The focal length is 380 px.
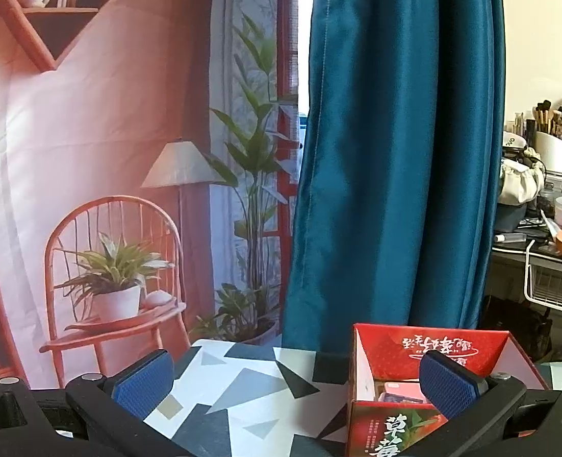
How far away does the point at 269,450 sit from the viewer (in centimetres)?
49.9

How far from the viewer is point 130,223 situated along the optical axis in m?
0.955

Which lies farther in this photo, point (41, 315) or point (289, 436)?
point (41, 315)

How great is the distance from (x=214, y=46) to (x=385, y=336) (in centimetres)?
92.1

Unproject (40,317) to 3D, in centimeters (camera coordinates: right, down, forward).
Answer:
(-60.7, 20.9, 79.9)

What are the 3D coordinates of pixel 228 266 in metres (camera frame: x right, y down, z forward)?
(-0.169, 0.121, 1.222)

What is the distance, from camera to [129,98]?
2.918 feet

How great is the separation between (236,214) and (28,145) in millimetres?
676

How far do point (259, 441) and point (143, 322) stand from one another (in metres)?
0.619

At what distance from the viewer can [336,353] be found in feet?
2.571

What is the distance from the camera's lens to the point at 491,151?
0.702 m

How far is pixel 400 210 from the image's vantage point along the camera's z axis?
637 millimetres

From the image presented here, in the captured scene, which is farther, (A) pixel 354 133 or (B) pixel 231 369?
(B) pixel 231 369

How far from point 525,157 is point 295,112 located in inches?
31.17

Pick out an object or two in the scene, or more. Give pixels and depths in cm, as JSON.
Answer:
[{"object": "teal curtain", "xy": [394, 133], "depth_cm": 58.4}, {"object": "patterned table", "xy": [246, 393], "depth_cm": 64.3}, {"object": "open red cardboard box", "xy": [389, 358], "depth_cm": 64.3}, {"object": "printed room backdrop", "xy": [87, 148], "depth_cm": 83.6}]

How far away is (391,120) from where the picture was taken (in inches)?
22.77

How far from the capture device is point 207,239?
114.5cm

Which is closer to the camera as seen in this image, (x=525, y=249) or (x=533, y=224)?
(x=525, y=249)
